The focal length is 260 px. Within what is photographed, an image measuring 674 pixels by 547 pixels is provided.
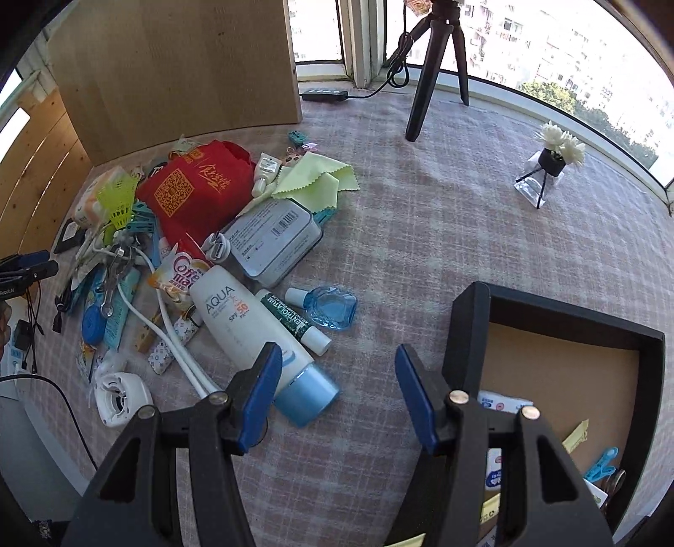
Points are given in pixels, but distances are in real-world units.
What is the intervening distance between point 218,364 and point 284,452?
0.302ft

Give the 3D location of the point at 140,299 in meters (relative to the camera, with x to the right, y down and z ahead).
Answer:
(-0.218, 0.021, 0.227)

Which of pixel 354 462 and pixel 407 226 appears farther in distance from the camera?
pixel 407 226

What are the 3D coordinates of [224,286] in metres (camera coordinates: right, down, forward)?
(-0.088, 0.004, 0.189)

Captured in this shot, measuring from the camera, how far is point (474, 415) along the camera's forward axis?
0.07 metres

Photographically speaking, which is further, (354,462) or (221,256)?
(221,256)

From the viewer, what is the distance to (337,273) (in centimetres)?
21.5

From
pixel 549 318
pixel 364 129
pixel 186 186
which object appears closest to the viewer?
pixel 549 318

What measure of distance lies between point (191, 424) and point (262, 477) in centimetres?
15.5

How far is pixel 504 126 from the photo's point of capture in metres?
0.28

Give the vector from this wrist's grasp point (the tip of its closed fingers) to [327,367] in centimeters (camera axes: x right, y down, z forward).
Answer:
(-0.9, 2.9, 6.1)

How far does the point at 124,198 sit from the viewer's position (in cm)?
22.0

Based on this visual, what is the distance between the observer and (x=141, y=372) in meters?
0.20

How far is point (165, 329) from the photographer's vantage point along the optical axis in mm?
206

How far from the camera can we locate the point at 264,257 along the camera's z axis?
19.0cm

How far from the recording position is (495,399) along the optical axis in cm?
14.1

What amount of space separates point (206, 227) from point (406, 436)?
24.6cm

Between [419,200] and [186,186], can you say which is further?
[419,200]

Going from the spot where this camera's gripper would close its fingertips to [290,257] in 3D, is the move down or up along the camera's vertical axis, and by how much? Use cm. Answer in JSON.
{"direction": "up", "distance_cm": 5.5}

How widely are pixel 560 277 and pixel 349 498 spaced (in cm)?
28.5

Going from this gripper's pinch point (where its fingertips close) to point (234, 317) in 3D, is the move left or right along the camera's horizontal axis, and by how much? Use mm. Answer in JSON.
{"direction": "left", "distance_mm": 75}

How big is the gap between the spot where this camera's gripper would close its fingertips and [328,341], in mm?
58

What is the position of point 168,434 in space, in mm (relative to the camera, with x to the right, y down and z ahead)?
(-55, 50, 60)

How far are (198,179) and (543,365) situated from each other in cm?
35.4

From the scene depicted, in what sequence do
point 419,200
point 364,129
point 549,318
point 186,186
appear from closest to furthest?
point 549,318 → point 186,186 → point 419,200 → point 364,129

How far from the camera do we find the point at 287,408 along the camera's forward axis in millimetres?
159
